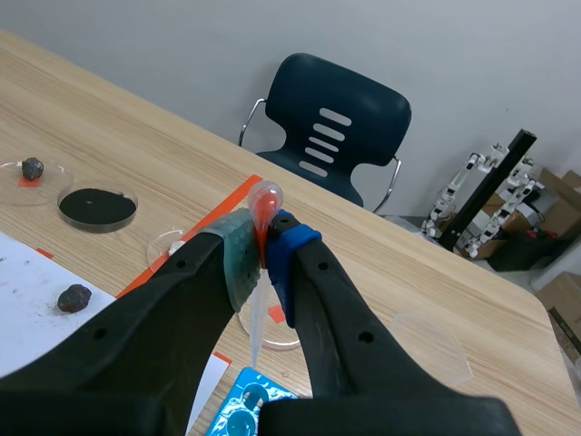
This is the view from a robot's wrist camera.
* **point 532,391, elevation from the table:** 0.0 centimeters
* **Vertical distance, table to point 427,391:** 28.8 centimeters
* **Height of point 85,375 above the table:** 27.6 centimeters
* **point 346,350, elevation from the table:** 28.3 centimeters
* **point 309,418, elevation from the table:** 28.6 centimeters
